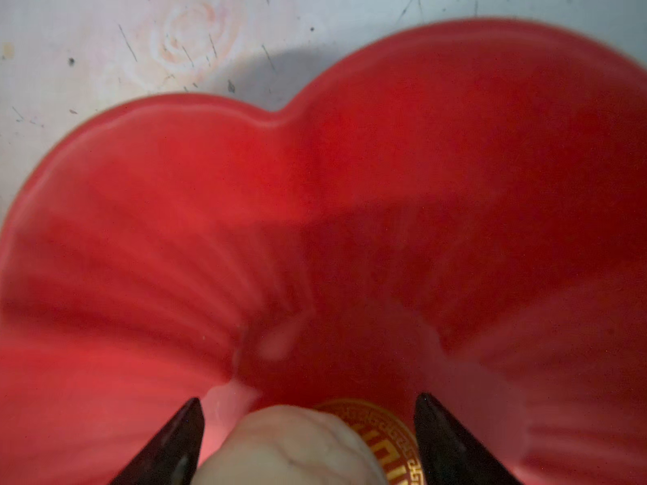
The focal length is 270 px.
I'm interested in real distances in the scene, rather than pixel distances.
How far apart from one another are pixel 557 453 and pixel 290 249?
11.4 centimetres

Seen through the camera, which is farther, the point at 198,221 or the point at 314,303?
the point at 314,303

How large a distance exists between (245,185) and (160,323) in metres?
0.058

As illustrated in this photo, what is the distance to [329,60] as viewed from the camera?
10.9 cm

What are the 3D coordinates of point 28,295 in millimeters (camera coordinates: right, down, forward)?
(-78, 13, 66)

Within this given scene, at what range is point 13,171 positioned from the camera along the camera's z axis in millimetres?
118

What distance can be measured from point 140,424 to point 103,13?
6.39 inches

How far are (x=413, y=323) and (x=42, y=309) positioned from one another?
0.384ft

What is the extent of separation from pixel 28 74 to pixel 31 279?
11.1 cm

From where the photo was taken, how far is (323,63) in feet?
0.359

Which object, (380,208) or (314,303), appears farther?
(314,303)

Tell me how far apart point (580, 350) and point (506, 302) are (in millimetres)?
24

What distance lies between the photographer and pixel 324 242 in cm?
8.9

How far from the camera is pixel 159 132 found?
2.47 inches

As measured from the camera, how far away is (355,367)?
0.106 meters

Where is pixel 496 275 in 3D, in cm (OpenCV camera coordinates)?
(5.3, 1.0, 8.8)

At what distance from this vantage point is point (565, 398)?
3.73 inches

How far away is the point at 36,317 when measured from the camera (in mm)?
68

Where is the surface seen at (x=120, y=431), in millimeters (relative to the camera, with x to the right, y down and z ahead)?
(-78, 68, 97)

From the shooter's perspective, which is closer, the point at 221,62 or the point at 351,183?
the point at 351,183

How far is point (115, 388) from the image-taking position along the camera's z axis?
92 mm
